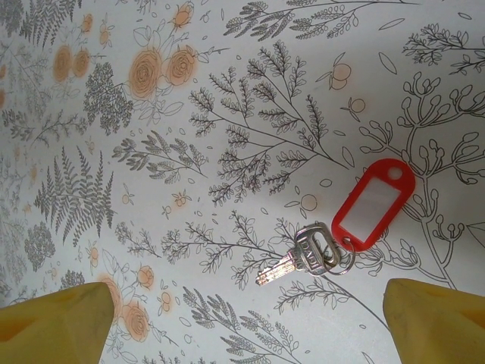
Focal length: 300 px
Sideways adjustment for the keys @ 315,255? Answer in centimetres. right: 3.6
How much does the wrist need to advance for the fingertips to be even with the keys @ 315,255? Answer in centimetres. Just the number. 5.3
